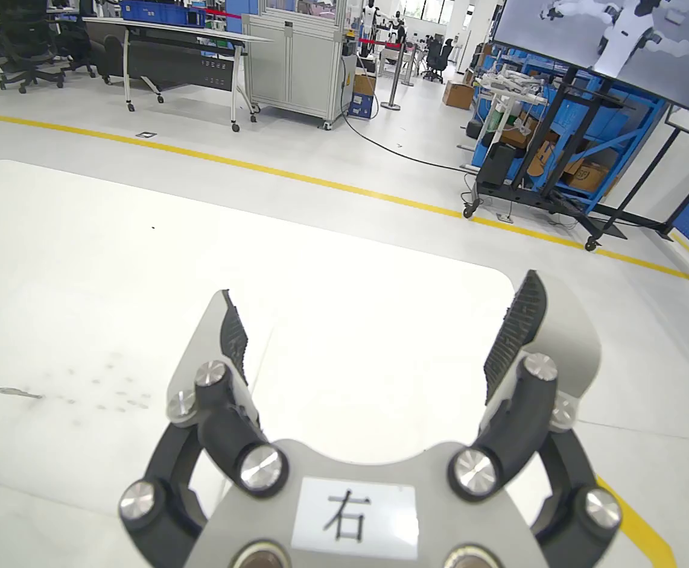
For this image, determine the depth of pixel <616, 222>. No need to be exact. Roughly 2.3 meters from the viewpoint.
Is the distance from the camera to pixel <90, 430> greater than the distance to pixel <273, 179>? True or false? false
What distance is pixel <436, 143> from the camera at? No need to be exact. About 3.2 meters.
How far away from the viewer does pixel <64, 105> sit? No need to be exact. Around 2.5 meters.
